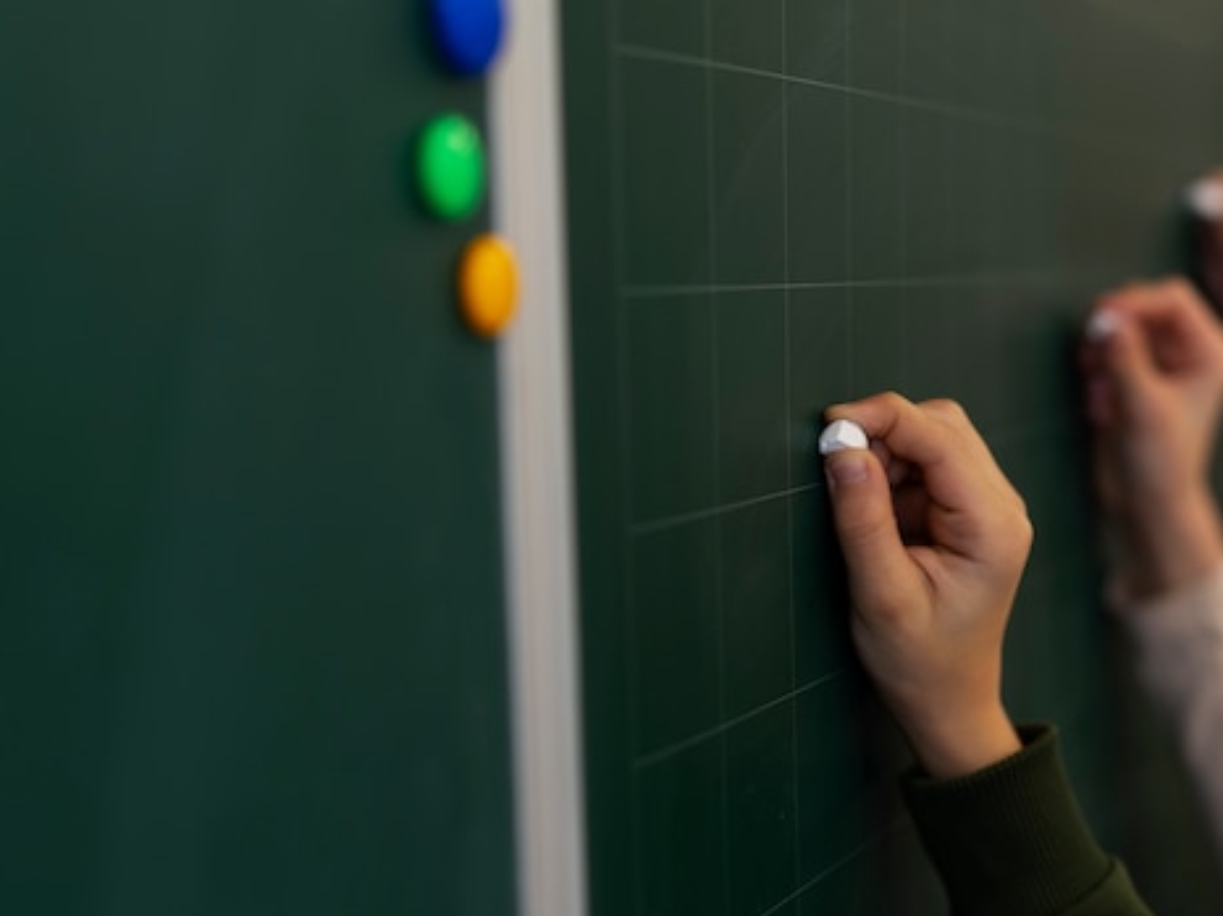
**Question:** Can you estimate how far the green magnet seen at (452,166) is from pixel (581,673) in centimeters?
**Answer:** around 15.7cm

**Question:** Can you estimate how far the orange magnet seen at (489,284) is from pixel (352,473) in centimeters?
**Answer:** around 7.0cm

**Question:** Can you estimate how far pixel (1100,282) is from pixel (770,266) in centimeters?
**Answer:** around 33.4cm

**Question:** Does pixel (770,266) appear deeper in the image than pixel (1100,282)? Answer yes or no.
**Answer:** no

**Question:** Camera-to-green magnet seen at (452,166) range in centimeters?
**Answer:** around 81.9cm

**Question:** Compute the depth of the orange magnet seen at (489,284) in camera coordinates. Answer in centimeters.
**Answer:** around 83.2cm

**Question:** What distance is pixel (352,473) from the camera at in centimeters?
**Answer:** around 80.8cm

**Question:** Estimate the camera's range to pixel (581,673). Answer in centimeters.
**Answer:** around 86.4cm

